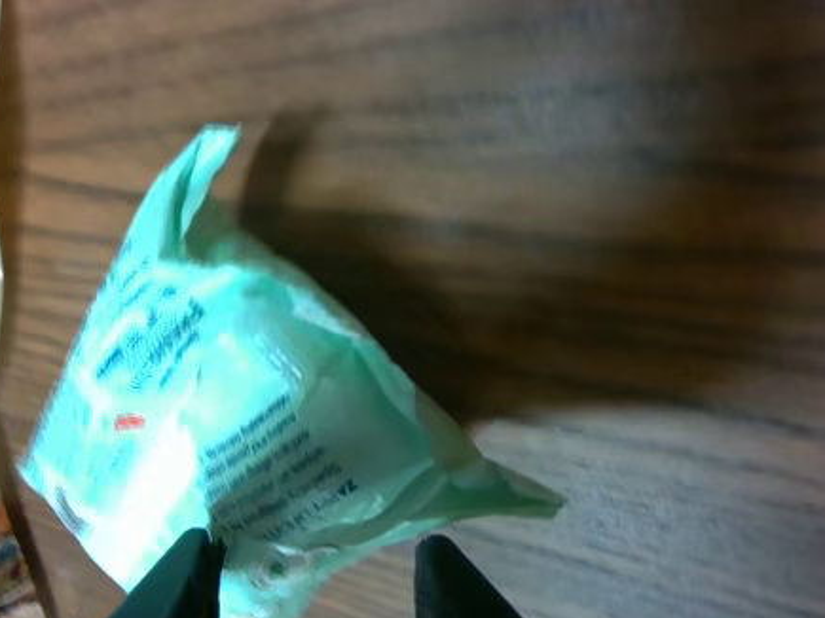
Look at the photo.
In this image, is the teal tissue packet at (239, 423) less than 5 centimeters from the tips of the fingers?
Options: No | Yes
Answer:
Yes
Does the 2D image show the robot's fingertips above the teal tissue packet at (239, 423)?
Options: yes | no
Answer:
no
